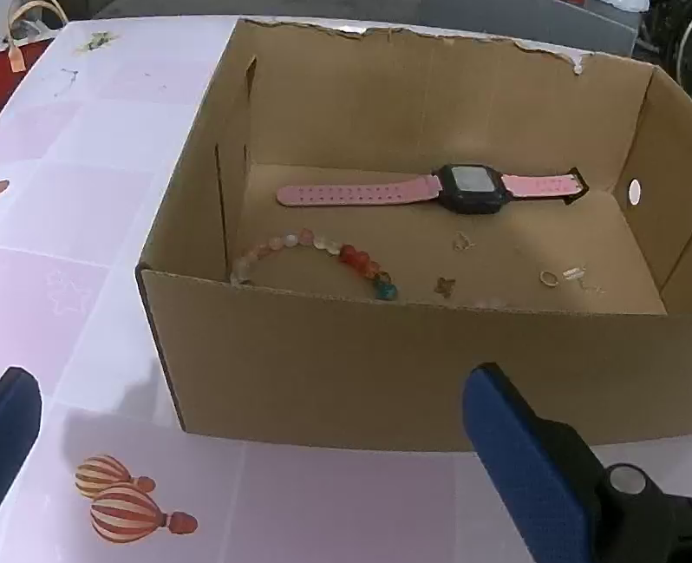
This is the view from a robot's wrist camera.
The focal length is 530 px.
The camera is separated from pixel x=65, y=310 by 277 millimeters.
Measured from the camera, pixel x=93, y=450 is 224 millimeters away.
The distance from the camera to pixel x=564, y=10 exceeds that to pixel x=126, y=194 by 679 millimeters.
